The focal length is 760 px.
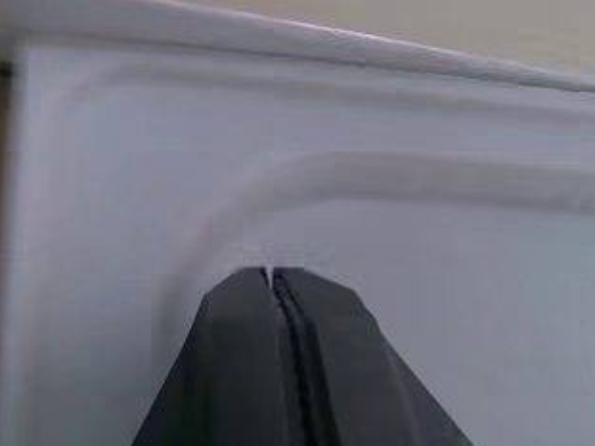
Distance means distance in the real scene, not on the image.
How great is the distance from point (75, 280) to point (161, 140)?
0.083 ft

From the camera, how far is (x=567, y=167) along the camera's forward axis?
0.418 ft

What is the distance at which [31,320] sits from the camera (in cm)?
8.8

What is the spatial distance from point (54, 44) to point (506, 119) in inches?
2.83

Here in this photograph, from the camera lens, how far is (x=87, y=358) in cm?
8.9

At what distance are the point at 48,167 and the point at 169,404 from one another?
44 mm

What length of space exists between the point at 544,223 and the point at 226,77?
0.057 meters

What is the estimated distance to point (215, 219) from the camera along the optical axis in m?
0.106

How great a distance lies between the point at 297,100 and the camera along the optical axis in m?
0.117

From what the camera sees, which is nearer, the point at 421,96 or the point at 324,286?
the point at 324,286

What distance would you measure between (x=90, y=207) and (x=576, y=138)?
80 millimetres

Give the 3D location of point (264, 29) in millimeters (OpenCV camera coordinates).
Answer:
(-5, -30, 116)

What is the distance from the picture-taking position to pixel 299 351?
0.238ft

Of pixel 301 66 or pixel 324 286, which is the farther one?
pixel 301 66

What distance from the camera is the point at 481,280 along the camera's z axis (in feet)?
0.398

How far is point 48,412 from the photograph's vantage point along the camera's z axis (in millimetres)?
84

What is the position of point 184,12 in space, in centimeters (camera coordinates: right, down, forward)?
(-1.7, -3.1, 11.1)

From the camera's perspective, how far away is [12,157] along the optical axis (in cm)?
9.7

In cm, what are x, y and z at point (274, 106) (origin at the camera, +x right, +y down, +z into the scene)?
(-0.4, -1.8, 11.6)

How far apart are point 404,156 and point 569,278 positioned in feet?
0.113

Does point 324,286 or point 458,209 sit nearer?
point 324,286
